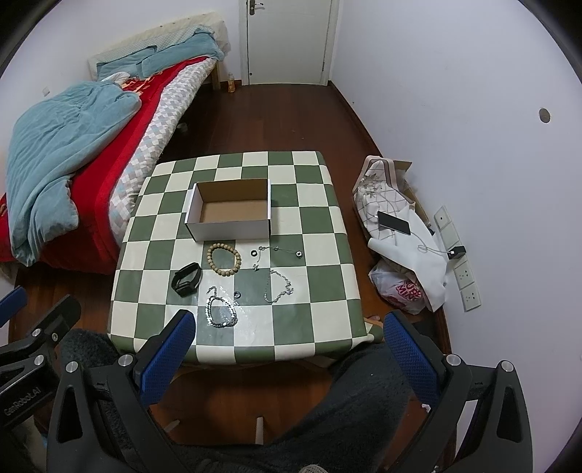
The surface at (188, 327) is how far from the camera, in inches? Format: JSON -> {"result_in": 3.8}
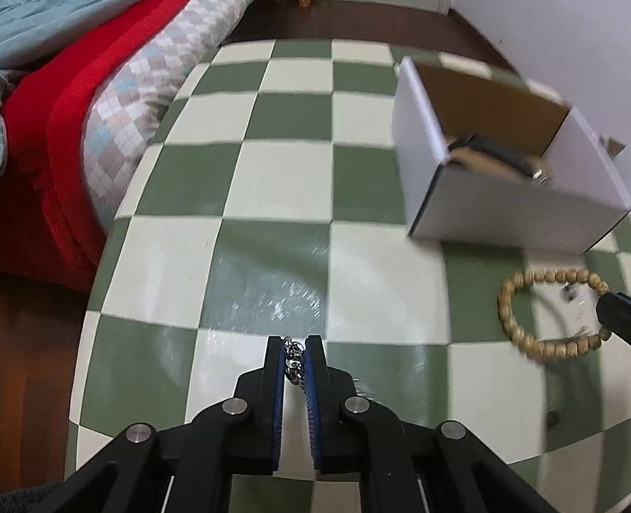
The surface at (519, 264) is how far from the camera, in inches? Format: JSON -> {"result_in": 7.5}
